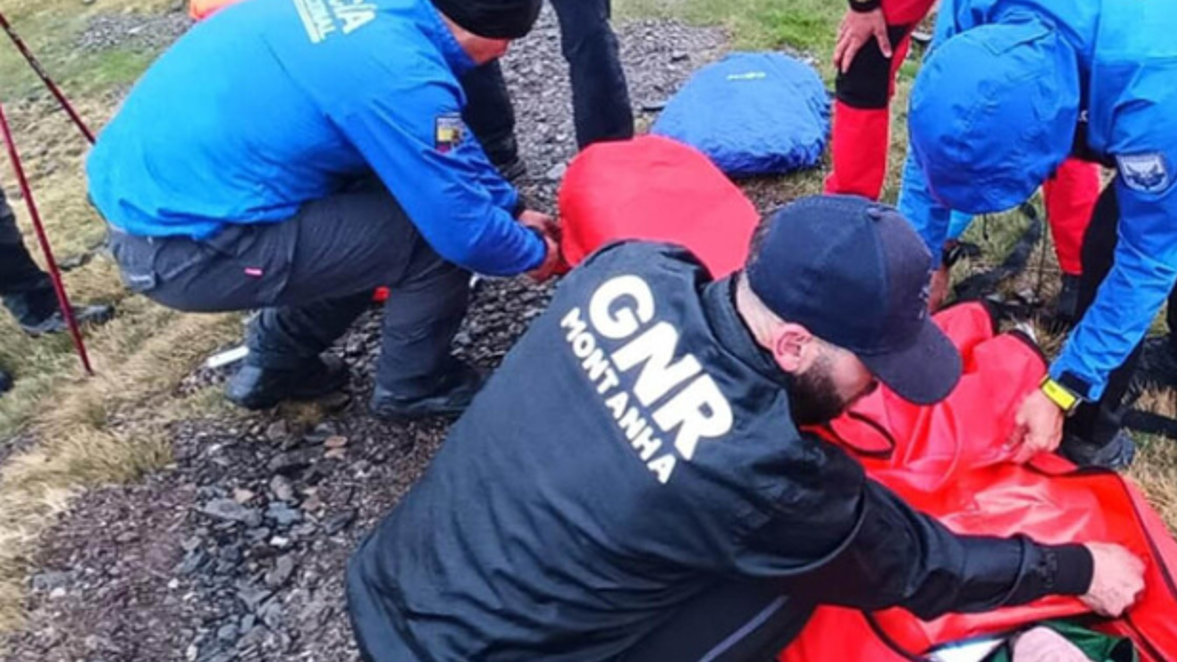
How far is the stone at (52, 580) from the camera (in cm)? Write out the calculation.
Edges: (31, 579), (70, 581)
True span ≈ 11.6 cm
Apparent span = √((70 − 31)² + (581 − 579)²) = 39 px
Focal length ≈ 1120 px
Depth = focal length × true span ÷ apparent span = 1120 × 11.6 ÷ 39 = 333.1 cm
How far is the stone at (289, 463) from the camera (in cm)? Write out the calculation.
Edges: (268, 463), (310, 463)
True span ≈ 14.0 cm
Apparent span = 310 − 268 = 42 px
Depth = focal length × true span ÷ apparent span = 1120 × 14.0 ÷ 42 = 373.3 cm
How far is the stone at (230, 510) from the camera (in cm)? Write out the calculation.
Edges: (200, 506), (261, 520)
True span ≈ 19.6 cm
Apparent span = √((261 − 200)² + (520 − 506)²) = 63 px
Depth = focal length × true span ÷ apparent span = 1120 × 19.6 ÷ 63 = 348.4 cm
